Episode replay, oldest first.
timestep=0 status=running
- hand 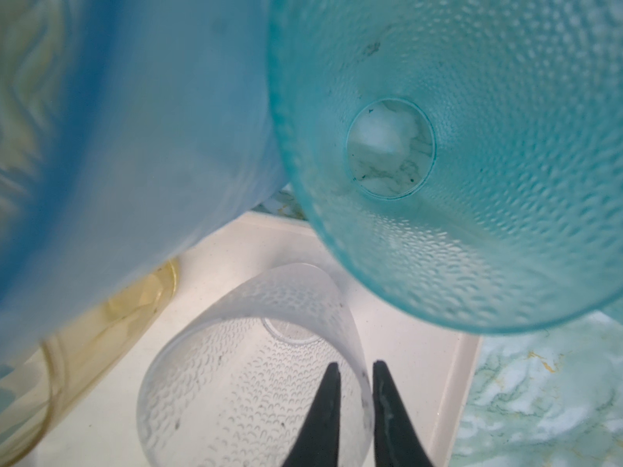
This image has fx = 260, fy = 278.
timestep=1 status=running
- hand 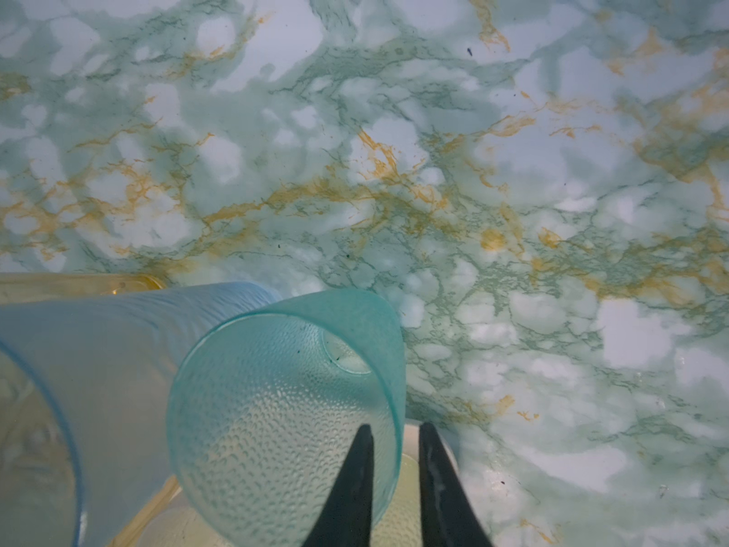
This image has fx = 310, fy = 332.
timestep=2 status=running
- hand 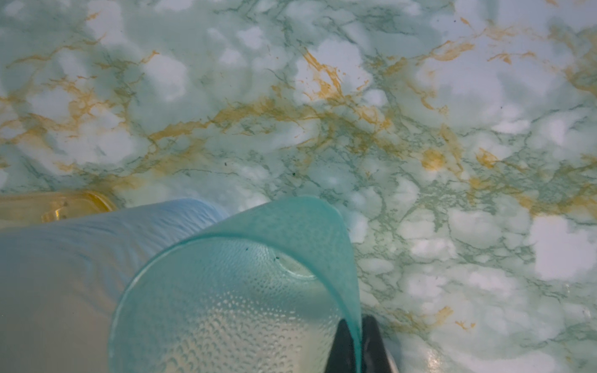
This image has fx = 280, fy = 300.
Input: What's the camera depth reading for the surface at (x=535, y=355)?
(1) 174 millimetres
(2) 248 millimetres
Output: 1
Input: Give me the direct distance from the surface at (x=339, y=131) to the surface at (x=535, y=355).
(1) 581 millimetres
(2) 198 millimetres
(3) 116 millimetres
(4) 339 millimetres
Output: 2
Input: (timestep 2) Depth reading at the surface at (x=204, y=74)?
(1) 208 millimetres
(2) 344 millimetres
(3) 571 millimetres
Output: 1
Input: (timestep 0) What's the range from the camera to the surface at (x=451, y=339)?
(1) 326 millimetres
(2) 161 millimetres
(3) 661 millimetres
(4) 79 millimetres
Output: 2
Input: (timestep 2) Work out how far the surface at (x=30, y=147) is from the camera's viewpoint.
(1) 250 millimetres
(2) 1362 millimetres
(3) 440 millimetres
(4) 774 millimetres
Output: 1
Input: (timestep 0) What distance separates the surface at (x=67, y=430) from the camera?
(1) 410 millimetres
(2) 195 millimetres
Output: 2
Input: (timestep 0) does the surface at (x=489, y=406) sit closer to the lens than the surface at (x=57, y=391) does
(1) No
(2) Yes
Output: 1
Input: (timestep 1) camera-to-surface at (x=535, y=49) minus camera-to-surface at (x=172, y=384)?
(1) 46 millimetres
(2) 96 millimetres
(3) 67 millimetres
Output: 3
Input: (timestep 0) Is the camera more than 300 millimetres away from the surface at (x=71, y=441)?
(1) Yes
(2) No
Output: 2
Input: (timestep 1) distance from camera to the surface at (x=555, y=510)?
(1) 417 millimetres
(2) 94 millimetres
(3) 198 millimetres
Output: 3
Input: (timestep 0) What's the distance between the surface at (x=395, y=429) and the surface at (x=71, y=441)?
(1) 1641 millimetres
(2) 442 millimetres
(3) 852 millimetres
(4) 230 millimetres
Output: 4
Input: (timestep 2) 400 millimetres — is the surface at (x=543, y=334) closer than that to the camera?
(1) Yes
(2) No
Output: 1
